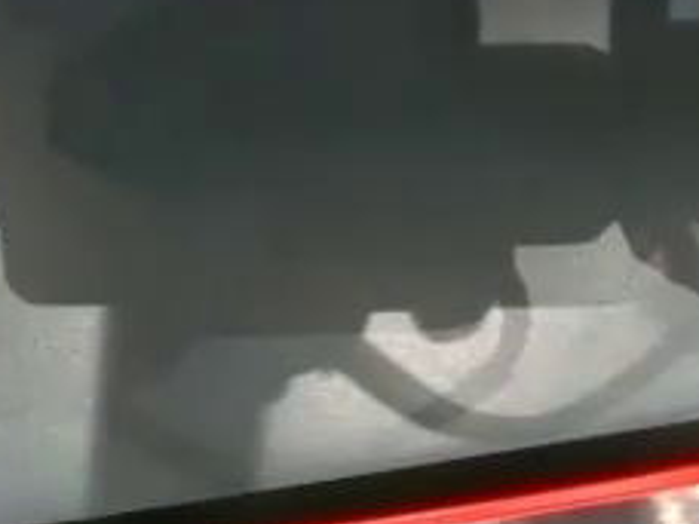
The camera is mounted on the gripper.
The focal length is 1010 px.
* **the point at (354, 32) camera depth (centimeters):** 14.6
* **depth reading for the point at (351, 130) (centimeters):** 15.0
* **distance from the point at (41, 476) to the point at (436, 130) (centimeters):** 8.4
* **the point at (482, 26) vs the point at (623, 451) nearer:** point at (482, 26)
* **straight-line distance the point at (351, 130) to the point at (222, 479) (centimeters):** 6.2
